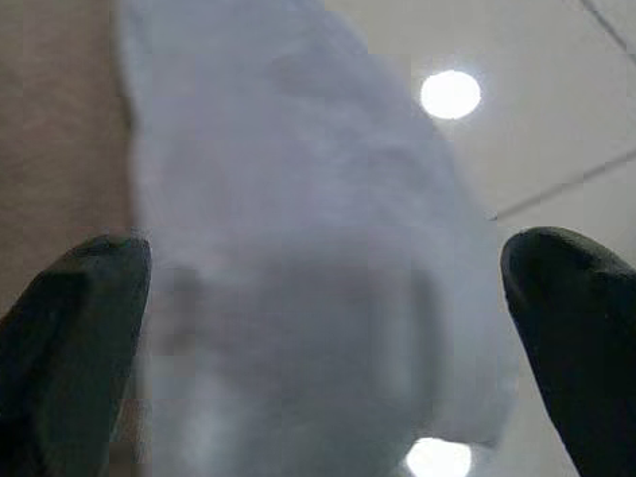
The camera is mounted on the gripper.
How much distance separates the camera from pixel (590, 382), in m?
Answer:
It's roughly 0.08 m from the lens.
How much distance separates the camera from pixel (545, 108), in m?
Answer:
It's roughly 0.57 m from the lens.
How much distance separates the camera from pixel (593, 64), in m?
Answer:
It's roughly 0.58 m from the lens.
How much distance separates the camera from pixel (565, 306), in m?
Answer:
It's roughly 0.09 m from the lens.
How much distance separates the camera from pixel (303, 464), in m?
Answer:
It's roughly 0.14 m from the lens.
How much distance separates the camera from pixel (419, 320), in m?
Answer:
It's roughly 0.17 m from the lens.
